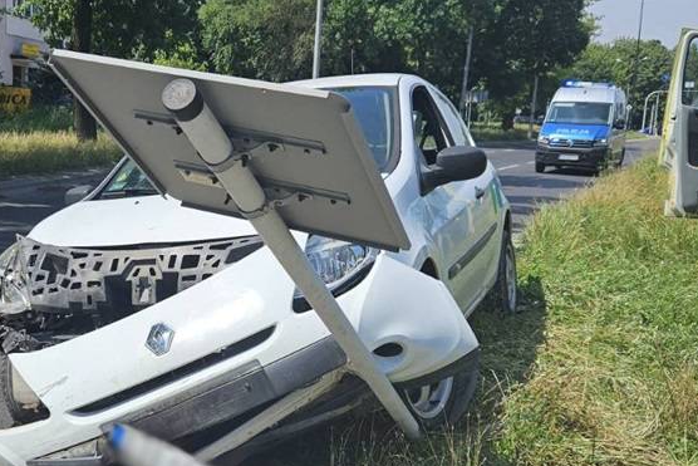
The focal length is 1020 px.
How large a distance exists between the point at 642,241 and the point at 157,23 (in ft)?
59.7

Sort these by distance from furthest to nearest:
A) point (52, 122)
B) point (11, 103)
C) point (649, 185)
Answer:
point (11, 103), point (52, 122), point (649, 185)

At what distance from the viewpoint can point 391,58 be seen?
194 ft

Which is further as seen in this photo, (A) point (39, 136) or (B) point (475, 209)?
(A) point (39, 136)

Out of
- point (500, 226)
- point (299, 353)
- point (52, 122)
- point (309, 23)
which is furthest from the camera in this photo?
point (309, 23)

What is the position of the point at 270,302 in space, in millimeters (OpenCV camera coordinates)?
(-298, 261, 3835)

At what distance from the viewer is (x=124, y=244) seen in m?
4.31

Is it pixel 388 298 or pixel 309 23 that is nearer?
pixel 388 298

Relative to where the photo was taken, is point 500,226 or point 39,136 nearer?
point 500,226

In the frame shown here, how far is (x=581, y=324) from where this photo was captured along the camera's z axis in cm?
727

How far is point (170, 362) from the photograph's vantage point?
3.66 m

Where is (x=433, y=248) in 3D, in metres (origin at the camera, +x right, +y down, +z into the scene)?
(0.42, 0.08, 5.16)

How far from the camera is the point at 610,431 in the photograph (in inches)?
190

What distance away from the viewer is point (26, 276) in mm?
4434

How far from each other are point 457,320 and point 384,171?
47.1 inches

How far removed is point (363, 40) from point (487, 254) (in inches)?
2028

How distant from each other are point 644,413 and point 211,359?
2432 millimetres

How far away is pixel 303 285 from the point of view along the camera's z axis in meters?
2.97

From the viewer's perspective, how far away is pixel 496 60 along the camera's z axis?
61.6 meters

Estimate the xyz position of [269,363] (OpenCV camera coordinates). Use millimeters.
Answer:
(-291, 475, 3679)

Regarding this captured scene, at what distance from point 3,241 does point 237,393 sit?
9.17 metres

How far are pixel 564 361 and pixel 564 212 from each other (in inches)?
292

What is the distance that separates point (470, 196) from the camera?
252 inches
